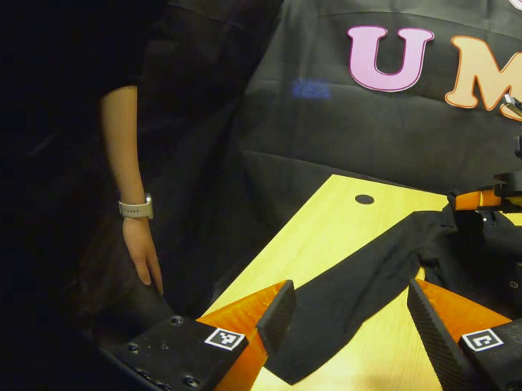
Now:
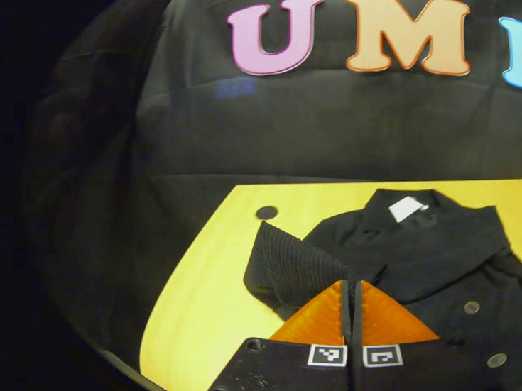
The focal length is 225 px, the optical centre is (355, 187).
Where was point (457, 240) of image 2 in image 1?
[506, 243]
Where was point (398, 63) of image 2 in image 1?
[483, 105]
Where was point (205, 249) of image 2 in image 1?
[313, 216]
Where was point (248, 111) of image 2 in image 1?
[354, 116]
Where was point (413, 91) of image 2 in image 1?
[490, 129]
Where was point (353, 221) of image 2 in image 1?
[435, 217]
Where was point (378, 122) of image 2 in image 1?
[458, 148]
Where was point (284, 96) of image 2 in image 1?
[389, 112]
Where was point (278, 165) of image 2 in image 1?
[368, 167]
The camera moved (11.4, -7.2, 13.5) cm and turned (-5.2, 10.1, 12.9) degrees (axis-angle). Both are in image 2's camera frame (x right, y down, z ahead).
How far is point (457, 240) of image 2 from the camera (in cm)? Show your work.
In image 1: (506, 243)
Lens distortion: too large to triangulate
Estimated depth ≈ 34.9 cm
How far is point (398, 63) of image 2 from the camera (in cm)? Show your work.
In image 1: (483, 105)
Lens distortion: too large to triangulate
Estimated depth ≈ 50.3 cm
